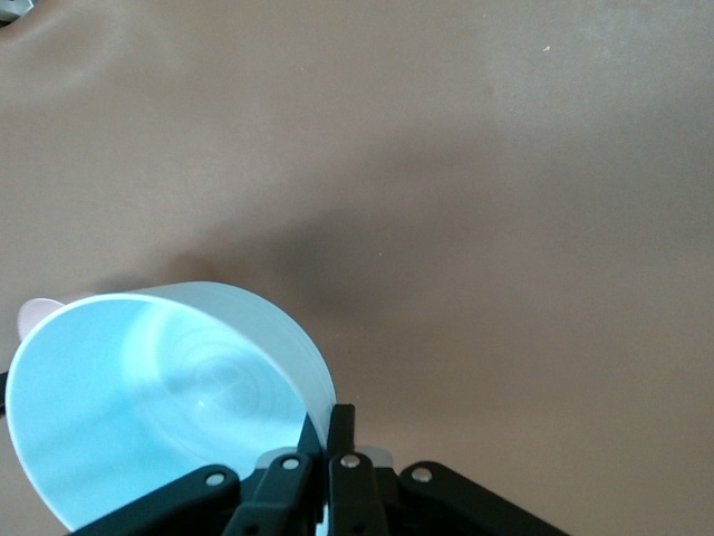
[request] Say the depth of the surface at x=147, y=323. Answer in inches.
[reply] Approximately 7.0 inches
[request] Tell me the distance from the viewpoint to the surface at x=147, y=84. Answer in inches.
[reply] Approximately 17.6 inches
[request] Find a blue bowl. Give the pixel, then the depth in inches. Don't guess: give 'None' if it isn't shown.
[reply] x=145, y=407, 7.3 inches
